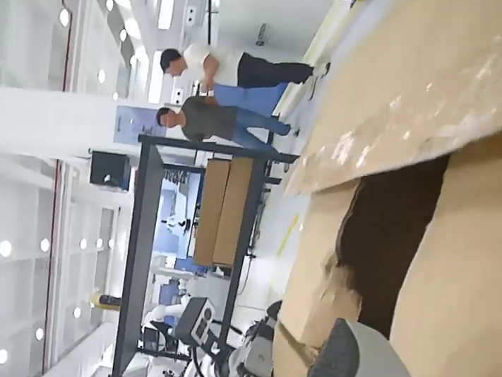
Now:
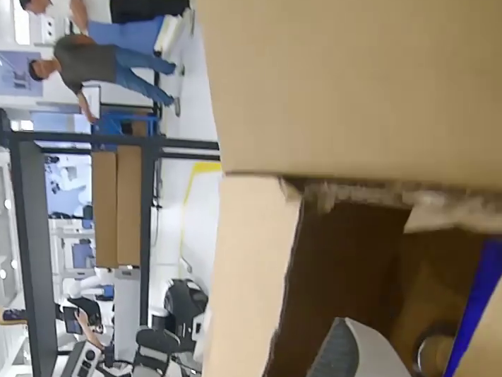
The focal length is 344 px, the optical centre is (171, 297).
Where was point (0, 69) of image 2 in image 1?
[132, 122]
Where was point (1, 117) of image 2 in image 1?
[124, 162]
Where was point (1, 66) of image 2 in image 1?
[133, 120]
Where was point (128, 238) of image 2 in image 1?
[226, 239]
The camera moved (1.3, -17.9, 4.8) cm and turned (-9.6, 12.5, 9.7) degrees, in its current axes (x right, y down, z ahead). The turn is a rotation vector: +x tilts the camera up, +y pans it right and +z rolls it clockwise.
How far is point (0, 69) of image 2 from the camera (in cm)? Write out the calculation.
Same point in image 1: (132, 122)
Lens distortion: too large to triangulate
Depth ≈ 311.0 cm
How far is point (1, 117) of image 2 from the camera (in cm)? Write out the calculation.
Same point in image 1: (124, 162)
Lens distortion: too large to triangulate
Depth ≈ 332.4 cm
